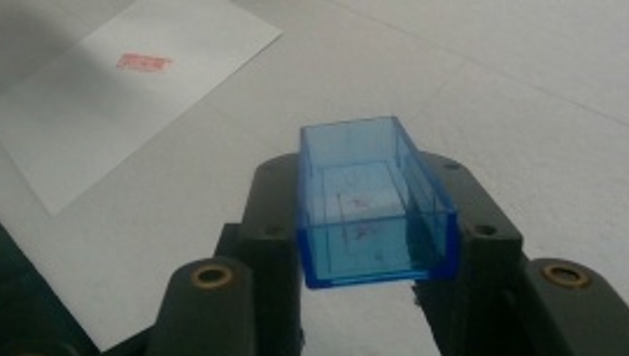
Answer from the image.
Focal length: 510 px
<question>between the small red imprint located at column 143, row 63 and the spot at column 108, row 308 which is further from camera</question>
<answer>the small red imprint located at column 143, row 63</answer>
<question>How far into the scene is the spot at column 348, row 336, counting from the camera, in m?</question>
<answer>0.178 m</answer>
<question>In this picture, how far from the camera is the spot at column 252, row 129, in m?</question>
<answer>0.240 m</answer>
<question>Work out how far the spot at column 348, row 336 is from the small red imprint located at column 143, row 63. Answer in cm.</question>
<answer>19.2 cm</answer>
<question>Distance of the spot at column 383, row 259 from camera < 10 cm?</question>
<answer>yes</answer>
